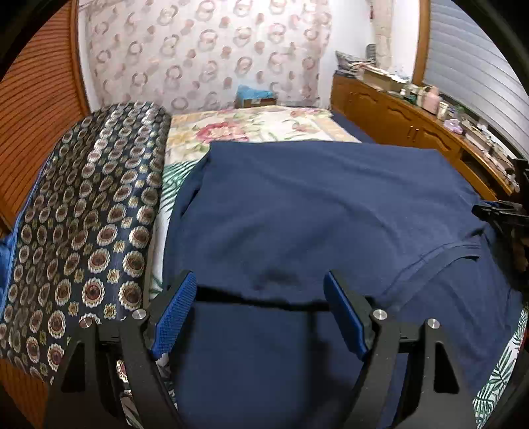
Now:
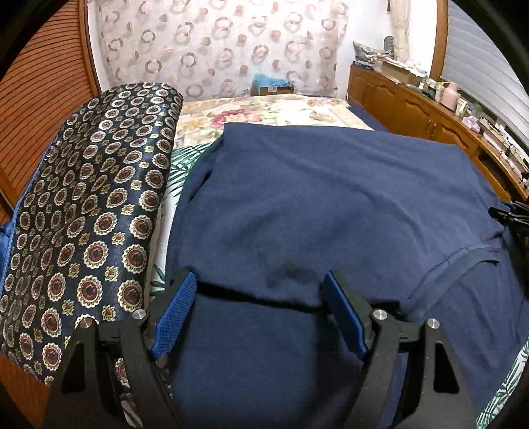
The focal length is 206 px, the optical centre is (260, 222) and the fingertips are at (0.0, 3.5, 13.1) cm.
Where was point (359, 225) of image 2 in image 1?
[336, 233]
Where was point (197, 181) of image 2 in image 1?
[187, 197]
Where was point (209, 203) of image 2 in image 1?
[199, 217]
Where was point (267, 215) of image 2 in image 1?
[253, 227]
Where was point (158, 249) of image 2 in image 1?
[155, 259]
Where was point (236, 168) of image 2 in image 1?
[222, 185]
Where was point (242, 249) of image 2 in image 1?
[231, 257]
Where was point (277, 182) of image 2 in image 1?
[261, 196]
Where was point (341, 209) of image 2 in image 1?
[319, 219]
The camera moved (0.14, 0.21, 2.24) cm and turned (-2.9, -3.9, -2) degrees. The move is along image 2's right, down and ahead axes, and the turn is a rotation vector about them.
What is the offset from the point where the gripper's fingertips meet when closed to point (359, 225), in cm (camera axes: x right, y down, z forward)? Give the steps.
Match in image 1: (336, 233)
Lens distortion: small
Corrected for the turn = (336, 233) rotated by (2.9, 3.9, 2) degrees = (352, 226)
Shift in x = 352 - 359 = -7 px, too small to triangulate
Depth: about 13.7 cm
Right of the camera: about 7.2 cm
Down from the camera: about 0.2 cm
From the fingertips = (right, down, depth) - fingertips = (7.2, 0.2, 13.7) - (0.0, 3.5, 13.1) = (7.2, -3.3, 0.6) cm
Would the fingertips close on that exact spot? no
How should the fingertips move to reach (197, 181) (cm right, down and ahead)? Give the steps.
Match in image 1: (187, 197)
Lens distortion: too large to triangulate
Depth: about 16.1 cm
Right of the camera: about -5.2 cm
Down from the camera: about -3.3 cm
From the fingertips = (right, down, depth) - fingertips = (-5.2, -3.3, 16.1) - (0.0, 3.5, 13.1) = (-5.2, -6.8, 3.0) cm
Would the fingertips close on that exact spot? no
